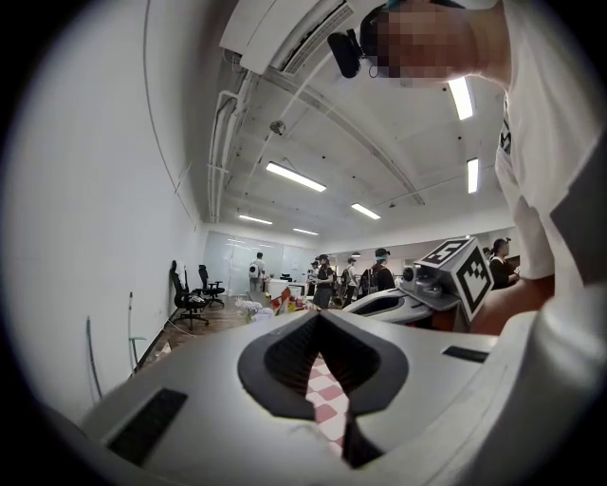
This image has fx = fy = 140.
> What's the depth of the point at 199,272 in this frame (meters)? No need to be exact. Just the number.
3.09
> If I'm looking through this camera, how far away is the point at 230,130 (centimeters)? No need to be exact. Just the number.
139
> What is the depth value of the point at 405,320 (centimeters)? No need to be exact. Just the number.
11
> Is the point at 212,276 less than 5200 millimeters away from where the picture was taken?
yes
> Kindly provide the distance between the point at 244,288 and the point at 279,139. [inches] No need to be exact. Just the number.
166
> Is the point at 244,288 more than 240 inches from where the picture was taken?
no
